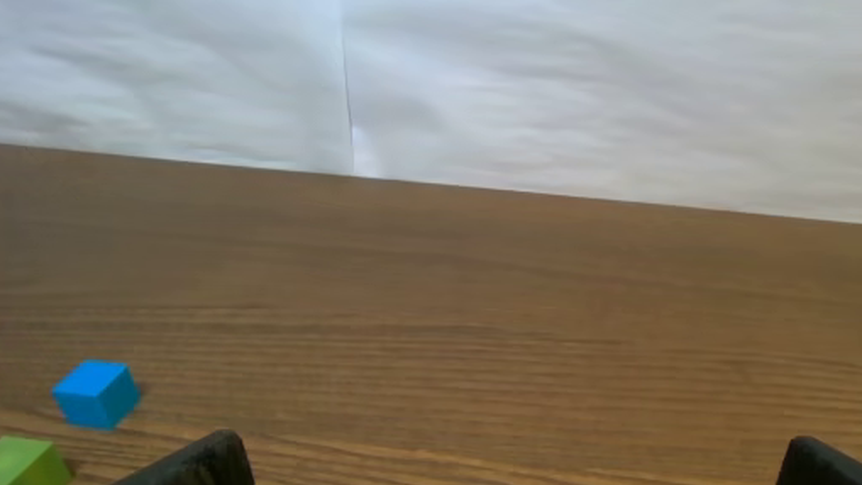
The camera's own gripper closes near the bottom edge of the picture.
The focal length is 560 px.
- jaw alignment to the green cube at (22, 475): Left by 23 centimetres / down by 12 centimetres.
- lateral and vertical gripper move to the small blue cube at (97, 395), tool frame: Left by 23 centimetres / down by 12 centimetres.
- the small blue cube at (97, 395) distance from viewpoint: 30 centimetres.
